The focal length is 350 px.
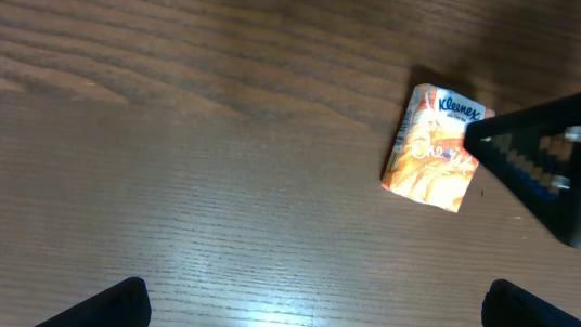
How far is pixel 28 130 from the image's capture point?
232 mm

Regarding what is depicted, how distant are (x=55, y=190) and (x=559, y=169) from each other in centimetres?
28.5

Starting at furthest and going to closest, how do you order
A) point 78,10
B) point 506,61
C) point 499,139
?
point 506,61 > point 78,10 > point 499,139

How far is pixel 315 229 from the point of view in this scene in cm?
25.1

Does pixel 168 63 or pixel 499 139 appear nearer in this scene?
pixel 499 139

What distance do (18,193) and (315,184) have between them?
0.630ft

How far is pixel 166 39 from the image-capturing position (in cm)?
23.2

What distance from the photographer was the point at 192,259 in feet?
0.811

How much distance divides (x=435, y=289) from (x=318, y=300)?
9.2cm

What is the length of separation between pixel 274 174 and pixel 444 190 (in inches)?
4.53

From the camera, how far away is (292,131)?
0.243 m

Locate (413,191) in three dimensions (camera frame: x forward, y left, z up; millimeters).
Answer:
(233, -84, -19)

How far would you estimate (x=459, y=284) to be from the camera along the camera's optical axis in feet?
0.863

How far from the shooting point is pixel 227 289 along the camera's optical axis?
0.251 m

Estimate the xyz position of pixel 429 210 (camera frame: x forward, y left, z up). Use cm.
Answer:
(25.6, -10.4, -3.5)

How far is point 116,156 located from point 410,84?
0.204 metres

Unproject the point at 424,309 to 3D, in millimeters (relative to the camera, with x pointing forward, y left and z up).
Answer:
(263, -104, -114)

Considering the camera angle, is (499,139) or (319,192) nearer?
(499,139)

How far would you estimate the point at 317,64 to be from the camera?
240 mm

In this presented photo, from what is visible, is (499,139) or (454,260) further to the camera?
(454,260)

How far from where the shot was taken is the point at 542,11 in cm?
24.6

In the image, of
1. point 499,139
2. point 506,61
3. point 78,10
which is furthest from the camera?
point 506,61

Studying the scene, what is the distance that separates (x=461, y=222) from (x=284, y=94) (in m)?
0.163
